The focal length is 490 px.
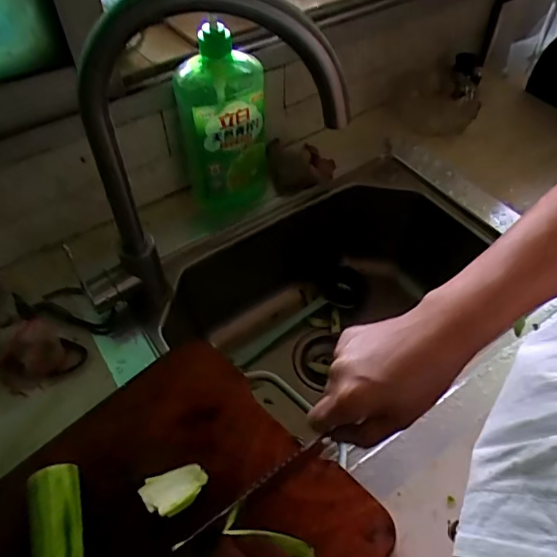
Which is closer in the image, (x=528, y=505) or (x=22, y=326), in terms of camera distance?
(x=528, y=505)

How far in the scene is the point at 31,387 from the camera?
0.527 metres

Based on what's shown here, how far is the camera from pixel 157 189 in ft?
2.261

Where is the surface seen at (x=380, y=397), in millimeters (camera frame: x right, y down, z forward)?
(66, 76, 318)

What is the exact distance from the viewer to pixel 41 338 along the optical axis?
0.539 m

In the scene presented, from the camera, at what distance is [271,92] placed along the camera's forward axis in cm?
72.9

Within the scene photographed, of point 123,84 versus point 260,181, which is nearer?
point 123,84

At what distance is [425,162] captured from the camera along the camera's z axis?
0.755 m

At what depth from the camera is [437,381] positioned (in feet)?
1.052

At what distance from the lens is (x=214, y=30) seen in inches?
21.49

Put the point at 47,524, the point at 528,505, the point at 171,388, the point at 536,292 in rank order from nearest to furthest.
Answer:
the point at 528,505 → the point at 536,292 → the point at 47,524 → the point at 171,388

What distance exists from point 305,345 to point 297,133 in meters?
0.342

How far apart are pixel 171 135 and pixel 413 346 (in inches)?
18.40

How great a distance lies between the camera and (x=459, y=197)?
2.319 feet

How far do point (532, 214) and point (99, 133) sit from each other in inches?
14.00

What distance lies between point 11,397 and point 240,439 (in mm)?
256

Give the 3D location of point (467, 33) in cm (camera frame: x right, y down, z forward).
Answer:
(34.9, -45.3, 91.3)

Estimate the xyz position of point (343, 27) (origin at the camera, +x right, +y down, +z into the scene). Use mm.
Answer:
(99, -381, 750)

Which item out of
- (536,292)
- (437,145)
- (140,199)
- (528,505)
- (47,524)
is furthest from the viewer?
(437,145)

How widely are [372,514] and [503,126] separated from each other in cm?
63.8

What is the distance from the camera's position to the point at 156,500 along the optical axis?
415mm

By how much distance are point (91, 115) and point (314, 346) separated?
477 mm

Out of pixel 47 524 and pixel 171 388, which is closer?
pixel 47 524
